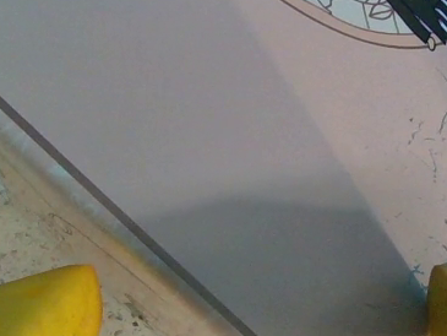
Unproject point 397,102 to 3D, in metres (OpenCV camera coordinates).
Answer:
(0.042, -0.016, 0.111)

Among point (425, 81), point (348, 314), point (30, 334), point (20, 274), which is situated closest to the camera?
point (30, 334)

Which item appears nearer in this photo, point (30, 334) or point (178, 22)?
point (30, 334)

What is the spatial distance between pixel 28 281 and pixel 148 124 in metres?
0.034

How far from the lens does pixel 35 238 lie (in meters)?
0.155

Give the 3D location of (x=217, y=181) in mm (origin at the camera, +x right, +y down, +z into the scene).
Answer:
(-1, 2, 92)

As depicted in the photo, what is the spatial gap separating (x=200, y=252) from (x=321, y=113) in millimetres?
40

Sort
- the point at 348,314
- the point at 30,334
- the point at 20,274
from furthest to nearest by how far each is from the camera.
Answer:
the point at 20,274
the point at 348,314
the point at 30,334

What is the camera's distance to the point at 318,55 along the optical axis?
0.107 metres

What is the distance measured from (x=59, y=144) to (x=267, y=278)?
4.4cm

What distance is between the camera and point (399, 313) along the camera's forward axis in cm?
9.7

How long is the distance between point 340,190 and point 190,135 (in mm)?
34

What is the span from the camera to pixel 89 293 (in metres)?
0.093

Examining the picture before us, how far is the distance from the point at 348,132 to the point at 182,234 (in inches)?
1.71

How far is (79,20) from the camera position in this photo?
90 mm

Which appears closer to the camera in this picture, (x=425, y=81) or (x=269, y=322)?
(x=269, y=322)

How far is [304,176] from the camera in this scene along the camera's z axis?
0.098 m

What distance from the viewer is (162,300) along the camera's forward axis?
9.2 centimetres

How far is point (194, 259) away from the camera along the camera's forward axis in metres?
0.087

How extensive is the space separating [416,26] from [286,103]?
4.8 cm

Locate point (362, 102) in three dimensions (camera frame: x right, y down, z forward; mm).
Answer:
(32, -15, 107)

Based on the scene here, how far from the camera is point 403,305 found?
0.097 meters
